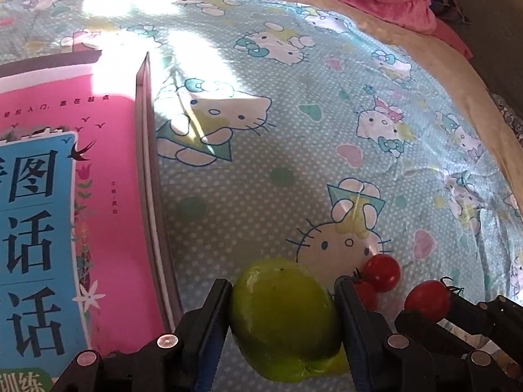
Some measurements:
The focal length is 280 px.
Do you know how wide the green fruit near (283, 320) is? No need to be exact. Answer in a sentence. The real-world width of the green fruit near (283, 320) is close to 0.04 metres.
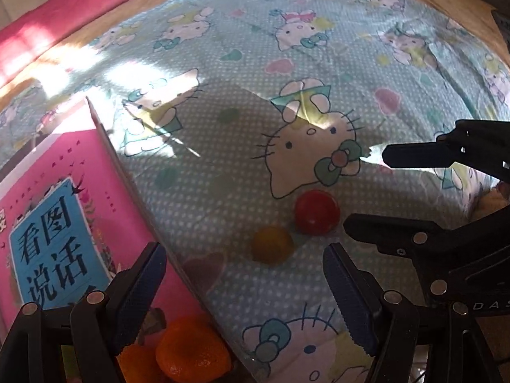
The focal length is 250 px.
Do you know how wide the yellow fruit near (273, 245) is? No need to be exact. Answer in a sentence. The real-world width of the yellow fruit near (273, 245) is close to 0.03 metres.
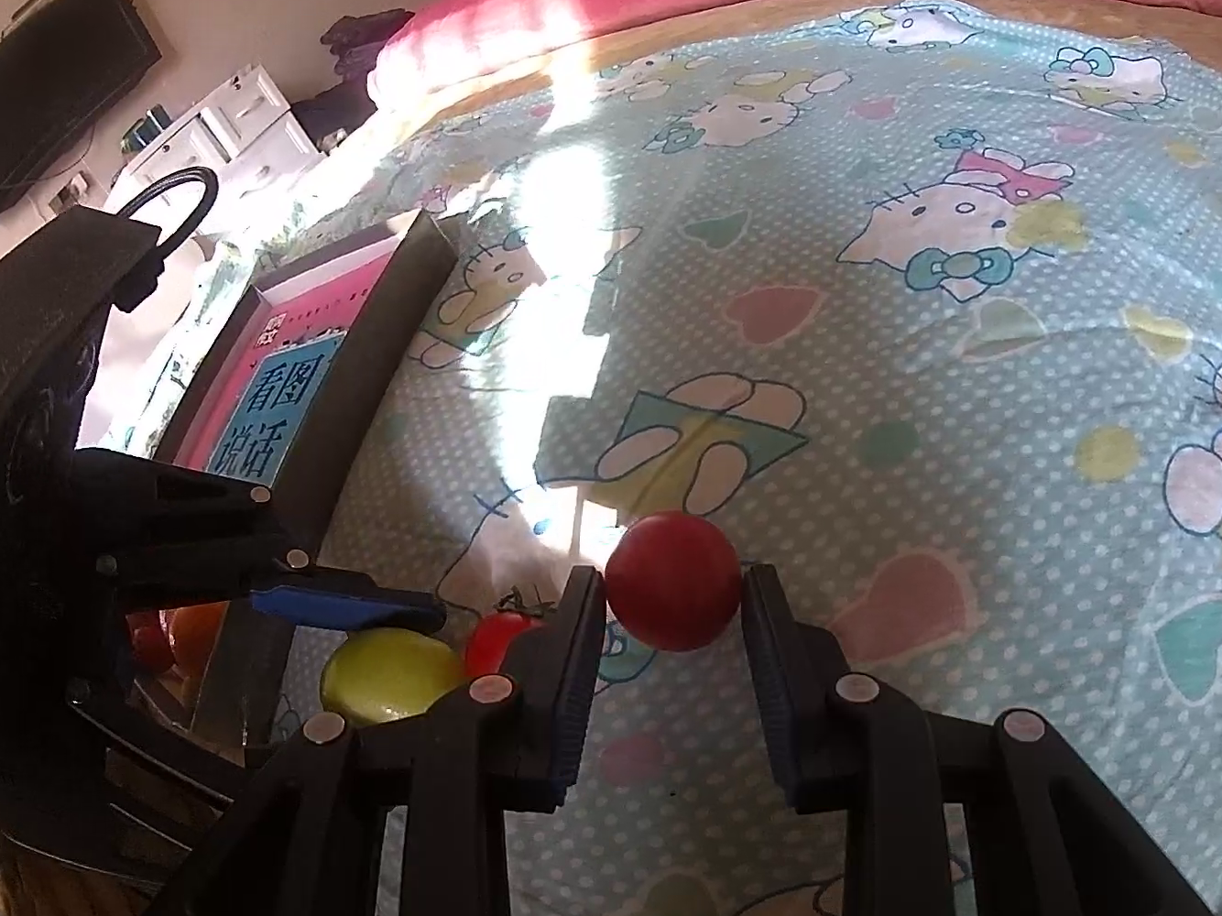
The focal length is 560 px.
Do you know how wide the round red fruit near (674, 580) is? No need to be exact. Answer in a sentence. The real-world width of the round red fruit near (674, 580) is close to 0.03 metres.
